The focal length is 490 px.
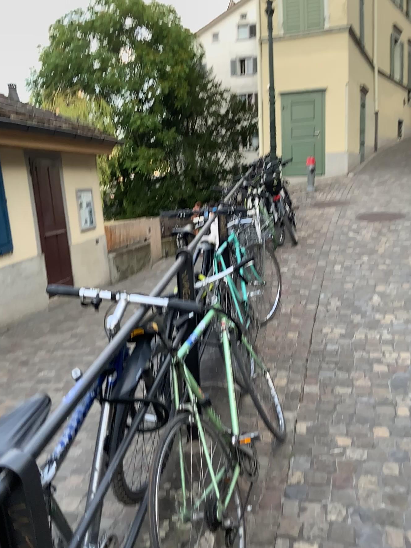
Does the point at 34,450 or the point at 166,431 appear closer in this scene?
the point at 34,450

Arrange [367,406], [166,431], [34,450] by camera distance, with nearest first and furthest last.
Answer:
[34,450] → [166,431] → [367,406]

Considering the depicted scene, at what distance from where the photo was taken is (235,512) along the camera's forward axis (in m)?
2.06

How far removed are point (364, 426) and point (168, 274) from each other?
137 centimetres

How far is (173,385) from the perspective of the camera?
2122 mm

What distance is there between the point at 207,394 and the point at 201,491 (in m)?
0.79

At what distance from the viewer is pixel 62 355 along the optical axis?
4.96 m

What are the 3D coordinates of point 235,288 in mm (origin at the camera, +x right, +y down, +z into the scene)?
(205, 99, 3342)

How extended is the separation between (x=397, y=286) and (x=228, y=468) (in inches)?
118

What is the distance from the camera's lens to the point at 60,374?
4.42 meters

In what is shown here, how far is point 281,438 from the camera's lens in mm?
2487

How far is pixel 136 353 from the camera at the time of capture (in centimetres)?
176

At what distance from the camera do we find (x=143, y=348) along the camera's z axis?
5.93ft

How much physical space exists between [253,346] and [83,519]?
244 centimetres

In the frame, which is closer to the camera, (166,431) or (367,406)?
(166,431)

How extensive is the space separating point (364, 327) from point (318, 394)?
3.42ft

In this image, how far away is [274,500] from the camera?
6.95ft

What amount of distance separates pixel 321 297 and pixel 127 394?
3056mm

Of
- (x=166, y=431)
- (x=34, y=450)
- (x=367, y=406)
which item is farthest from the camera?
(x=367, y=406)

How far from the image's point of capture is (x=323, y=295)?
4488mm

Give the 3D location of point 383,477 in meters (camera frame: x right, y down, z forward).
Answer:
(0.79, 0.91, 2.19)

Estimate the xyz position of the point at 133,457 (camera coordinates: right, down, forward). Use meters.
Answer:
(-0.31, 0.79, 2.12)
